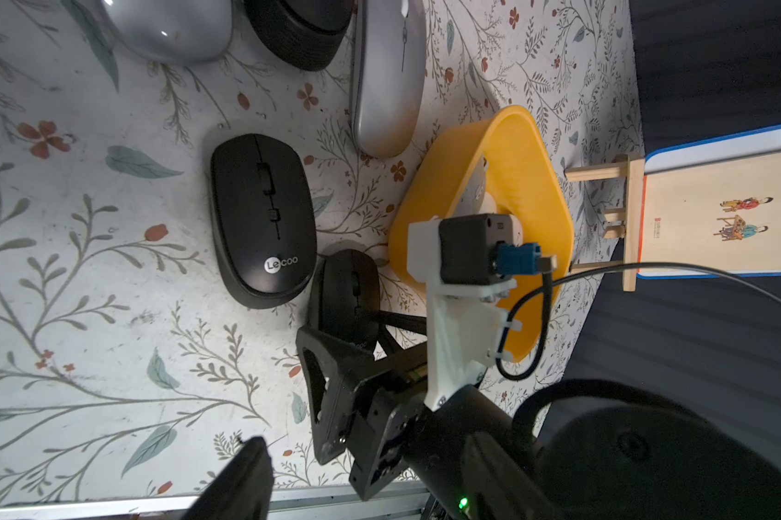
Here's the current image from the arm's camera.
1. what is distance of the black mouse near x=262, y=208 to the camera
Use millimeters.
Depth: 171 millimetres.
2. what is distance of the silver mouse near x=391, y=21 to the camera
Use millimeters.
Depth: 195 millimetres.
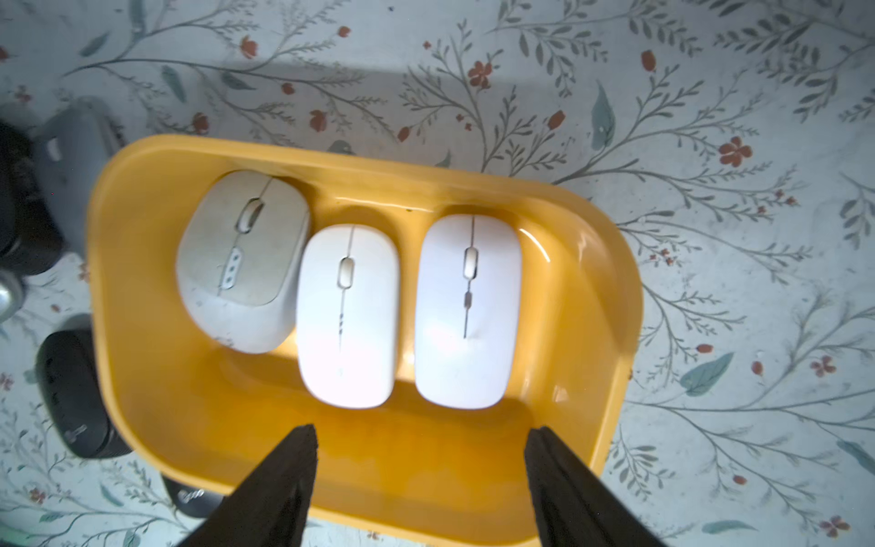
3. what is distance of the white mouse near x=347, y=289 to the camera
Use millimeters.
Depth: 171 millimetres.
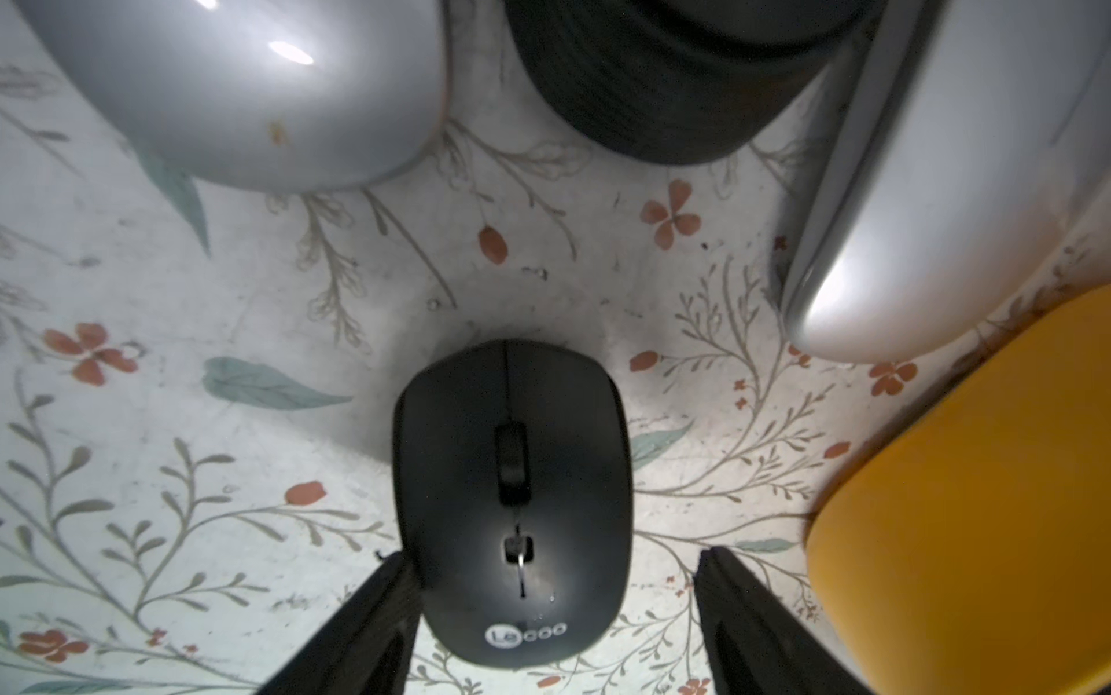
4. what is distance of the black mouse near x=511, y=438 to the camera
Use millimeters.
Depth: 81 millimetres.
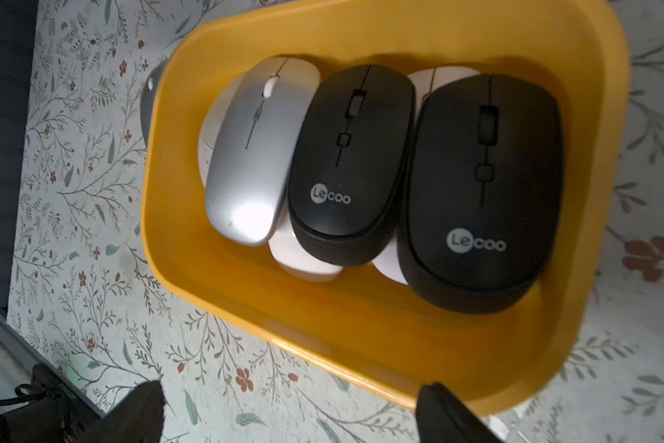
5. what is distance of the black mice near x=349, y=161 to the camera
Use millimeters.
Depth: 155 millimetres.
